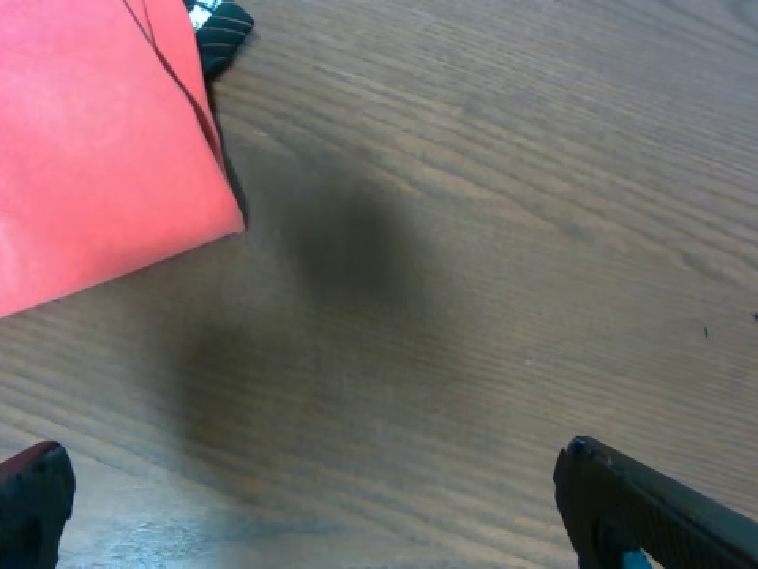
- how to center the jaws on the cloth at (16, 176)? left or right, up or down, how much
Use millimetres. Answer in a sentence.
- Shift 125 mm left and 19 mm up.
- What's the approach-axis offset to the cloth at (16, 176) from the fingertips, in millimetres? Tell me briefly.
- Around 141 mm forward.
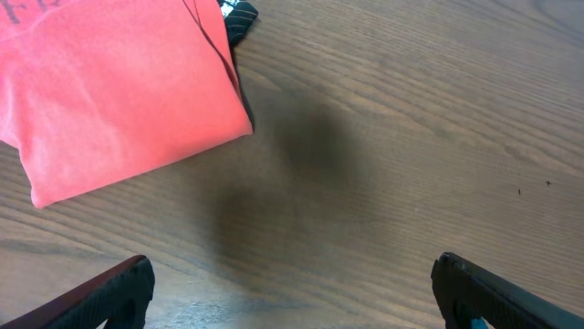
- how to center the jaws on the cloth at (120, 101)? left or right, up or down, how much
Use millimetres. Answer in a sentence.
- Shift 125 mm left and 19 mm up.
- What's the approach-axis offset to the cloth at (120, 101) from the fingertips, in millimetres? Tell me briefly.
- Around 141 mm forward.
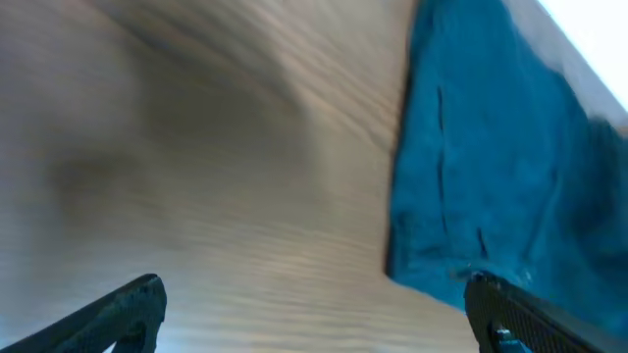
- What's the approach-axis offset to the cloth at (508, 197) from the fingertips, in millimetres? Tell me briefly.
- Around 273 mm forward.
